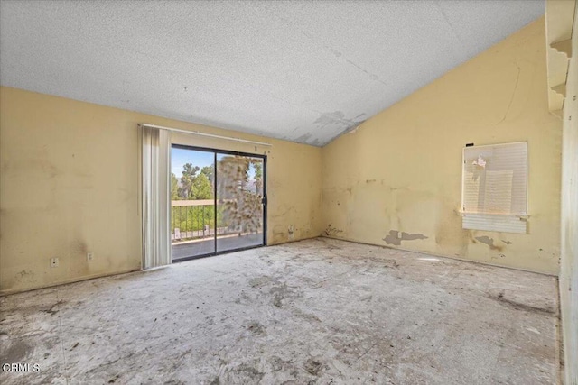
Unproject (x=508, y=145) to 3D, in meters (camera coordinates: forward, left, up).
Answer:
(3.79, -3.30, 0.70)

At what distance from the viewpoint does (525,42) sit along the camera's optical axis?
3.69 metres

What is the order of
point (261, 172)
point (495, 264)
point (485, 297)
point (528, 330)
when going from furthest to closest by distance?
point (261, 172) → point (495, 264) → point (485, 297) → point (528, 330)

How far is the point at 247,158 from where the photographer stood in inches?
204

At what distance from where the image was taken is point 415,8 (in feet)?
9.36

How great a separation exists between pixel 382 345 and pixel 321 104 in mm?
3738

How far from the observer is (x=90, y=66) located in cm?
271

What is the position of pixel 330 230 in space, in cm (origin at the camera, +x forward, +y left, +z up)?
(628, -102, -94)

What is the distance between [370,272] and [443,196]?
2.06m

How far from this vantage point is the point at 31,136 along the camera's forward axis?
2889mm

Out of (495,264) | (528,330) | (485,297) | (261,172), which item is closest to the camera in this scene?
(528,330)

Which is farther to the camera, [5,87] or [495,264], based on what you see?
[495,264]

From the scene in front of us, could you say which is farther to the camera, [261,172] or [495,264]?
[261,172]

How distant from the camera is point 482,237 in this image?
4.02m

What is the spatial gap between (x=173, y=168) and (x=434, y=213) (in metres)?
4.74

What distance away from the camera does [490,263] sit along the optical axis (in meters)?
3.95

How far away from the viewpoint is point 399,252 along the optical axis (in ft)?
15.6

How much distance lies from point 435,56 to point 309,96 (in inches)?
77.9

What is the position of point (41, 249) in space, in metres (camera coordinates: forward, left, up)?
(2.96, 2.89, -0.67)

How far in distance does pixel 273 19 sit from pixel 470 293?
145 inches

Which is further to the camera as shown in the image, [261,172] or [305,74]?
[261,172]

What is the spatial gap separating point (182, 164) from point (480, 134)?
16.7 feet

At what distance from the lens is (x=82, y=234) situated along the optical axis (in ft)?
10.6
